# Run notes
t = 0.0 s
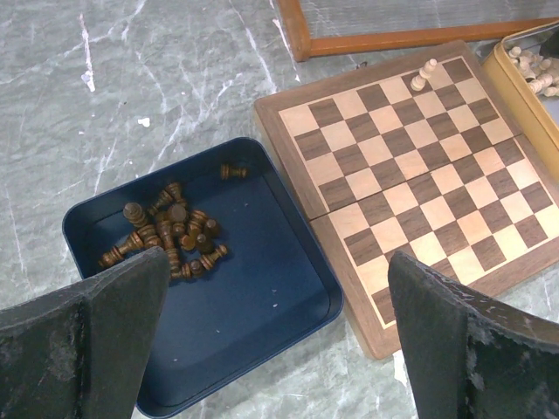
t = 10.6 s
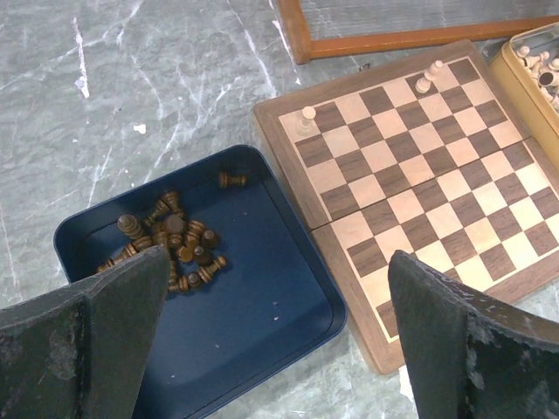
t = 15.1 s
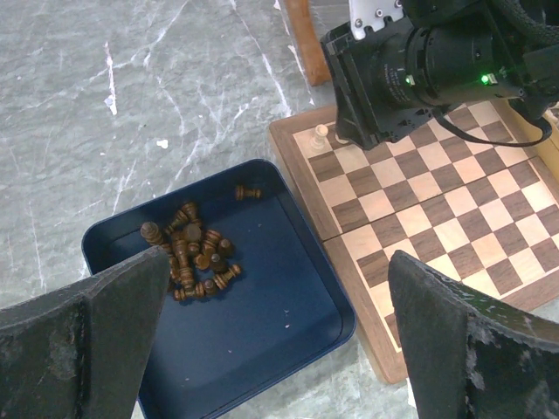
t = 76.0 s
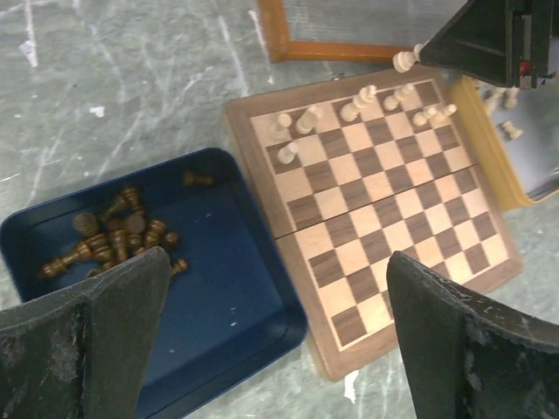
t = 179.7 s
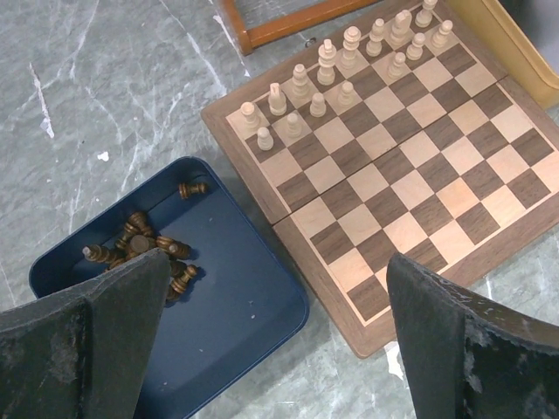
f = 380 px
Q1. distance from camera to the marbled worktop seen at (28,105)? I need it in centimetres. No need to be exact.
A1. Around 44cm

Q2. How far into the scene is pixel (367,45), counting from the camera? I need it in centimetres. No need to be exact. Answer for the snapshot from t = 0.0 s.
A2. Around 45cm

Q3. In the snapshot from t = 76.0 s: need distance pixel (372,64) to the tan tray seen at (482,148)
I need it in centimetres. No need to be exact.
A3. Around 17cm

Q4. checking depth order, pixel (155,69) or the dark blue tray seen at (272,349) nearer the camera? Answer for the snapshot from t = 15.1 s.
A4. The dark blue tray seen at (272,349)

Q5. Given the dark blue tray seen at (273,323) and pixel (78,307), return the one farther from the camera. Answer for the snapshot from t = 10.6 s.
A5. The dark blue tray seen at (273,323)

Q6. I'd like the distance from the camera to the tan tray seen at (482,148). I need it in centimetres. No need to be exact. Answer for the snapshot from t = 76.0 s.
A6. Around 46cm

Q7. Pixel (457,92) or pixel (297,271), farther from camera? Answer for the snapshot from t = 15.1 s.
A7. Pixel (297,271)

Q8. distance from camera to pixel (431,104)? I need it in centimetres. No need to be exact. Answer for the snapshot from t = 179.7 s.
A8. Around 37cm

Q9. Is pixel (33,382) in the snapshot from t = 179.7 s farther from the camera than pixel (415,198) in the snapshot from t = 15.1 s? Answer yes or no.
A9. No

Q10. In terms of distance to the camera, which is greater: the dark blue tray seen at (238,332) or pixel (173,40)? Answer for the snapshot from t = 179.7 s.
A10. Pixel (173,40)

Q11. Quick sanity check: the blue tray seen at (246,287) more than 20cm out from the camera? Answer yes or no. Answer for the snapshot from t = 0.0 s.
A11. Yes

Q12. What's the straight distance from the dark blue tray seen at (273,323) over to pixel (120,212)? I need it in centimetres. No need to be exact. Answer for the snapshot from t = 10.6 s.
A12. Around 17cm

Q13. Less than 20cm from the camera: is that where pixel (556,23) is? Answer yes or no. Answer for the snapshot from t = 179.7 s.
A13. No

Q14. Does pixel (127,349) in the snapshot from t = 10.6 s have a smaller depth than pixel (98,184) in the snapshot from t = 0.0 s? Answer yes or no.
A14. Yes

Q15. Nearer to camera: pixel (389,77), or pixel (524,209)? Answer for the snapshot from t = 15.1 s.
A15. Pixel (389,77)

